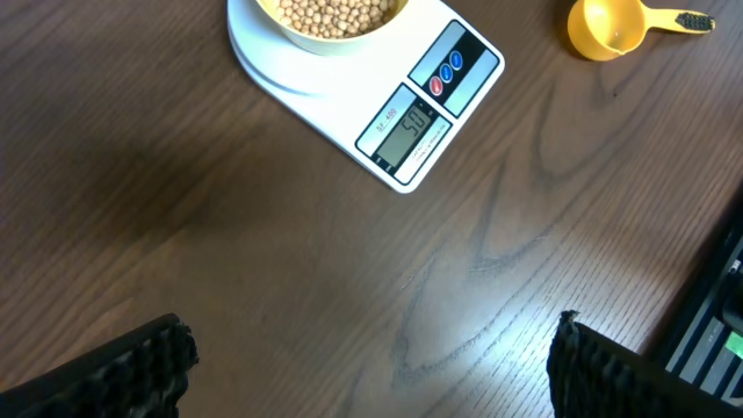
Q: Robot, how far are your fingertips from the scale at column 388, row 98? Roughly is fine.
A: 25 cm
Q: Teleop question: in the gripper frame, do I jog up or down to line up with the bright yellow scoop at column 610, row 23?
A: up
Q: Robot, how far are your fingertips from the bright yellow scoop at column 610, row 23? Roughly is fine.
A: 38 cm
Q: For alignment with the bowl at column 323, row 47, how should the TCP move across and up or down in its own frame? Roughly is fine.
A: 4 cm left, 6 cm up
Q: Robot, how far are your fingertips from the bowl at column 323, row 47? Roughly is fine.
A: 23 cm
